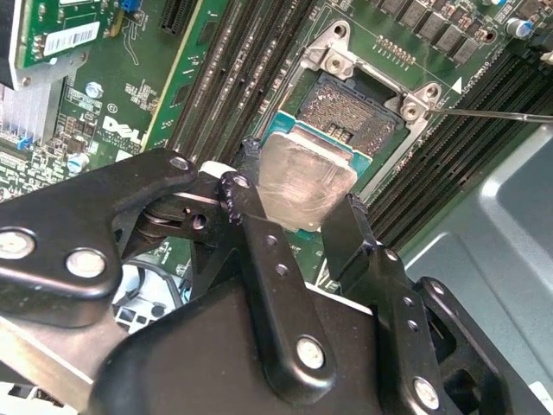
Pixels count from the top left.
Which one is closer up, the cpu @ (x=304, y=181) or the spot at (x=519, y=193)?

cpu @ (x=304, y=181)

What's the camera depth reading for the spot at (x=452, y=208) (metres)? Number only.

0.210

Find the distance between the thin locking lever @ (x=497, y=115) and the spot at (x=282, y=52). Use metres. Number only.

0.095

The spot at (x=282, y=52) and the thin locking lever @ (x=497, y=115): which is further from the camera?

spot at (x=282, y=52)

